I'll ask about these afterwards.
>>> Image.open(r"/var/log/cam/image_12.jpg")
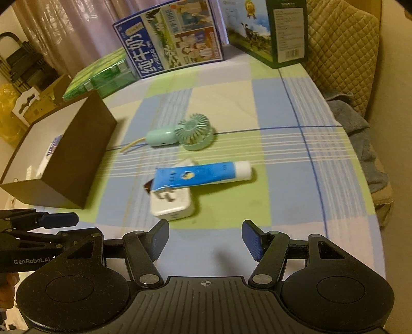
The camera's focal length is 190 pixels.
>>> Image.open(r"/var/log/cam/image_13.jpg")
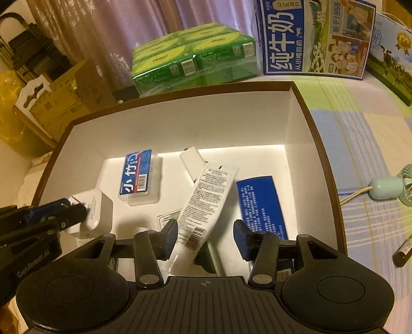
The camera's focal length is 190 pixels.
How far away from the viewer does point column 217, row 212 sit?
Approx. 8 inches

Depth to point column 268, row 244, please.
Approx. 3 inches

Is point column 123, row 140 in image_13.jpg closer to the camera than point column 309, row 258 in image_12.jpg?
No

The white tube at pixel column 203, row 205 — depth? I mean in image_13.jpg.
Approx. 8 inches

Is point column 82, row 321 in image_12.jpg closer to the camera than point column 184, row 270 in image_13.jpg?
Yes

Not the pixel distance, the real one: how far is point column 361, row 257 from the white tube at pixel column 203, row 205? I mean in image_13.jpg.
Approx. 9 inches

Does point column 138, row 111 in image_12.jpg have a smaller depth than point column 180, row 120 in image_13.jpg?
No

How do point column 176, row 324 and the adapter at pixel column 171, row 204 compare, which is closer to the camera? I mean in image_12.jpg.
Point column 176, row 324

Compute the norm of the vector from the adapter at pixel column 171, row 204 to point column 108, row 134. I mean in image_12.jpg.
Approx. 11 inches

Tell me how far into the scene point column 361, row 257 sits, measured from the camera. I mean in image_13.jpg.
Approx. 7 inches

